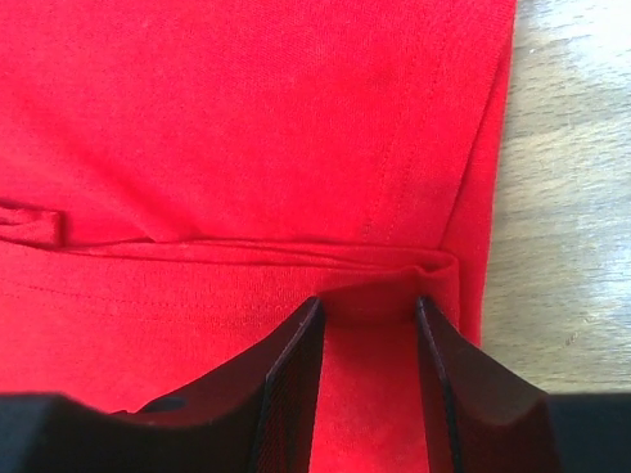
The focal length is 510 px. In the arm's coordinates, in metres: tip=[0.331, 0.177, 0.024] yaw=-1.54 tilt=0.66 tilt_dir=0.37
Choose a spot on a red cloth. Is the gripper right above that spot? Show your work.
Red cloth: at (231, 127)
Going straight down, the gripper lands at: (367, 309)
Error right in the image: about -0.040 m
Error up in the image: about 0.053 m
Image right, in the arm's axes = (cos(yaw), sin(yaw)) = (cos(-1.54), sin(-1.54)) = (0.031, -1.000)
Image up, in the arm's axes = (-sin(yaw), cos(yaw)) = (1.000, 0.031)
Move = error right * image right + error up * image up = -0.040 * (0.031, -1.000) + 0.053 * (1.000, 0.031) = (0.052, 0.042) m
New position = tip + move = (0.331, 0.177) + (0.052, 0.042) = (0.383, 0.219) m
Distance to move = sqrt(0.052^2 + 0.042^2) = 0.067 m
Lined up (within 0.02 m)? 0.067 >= 0.02, so no
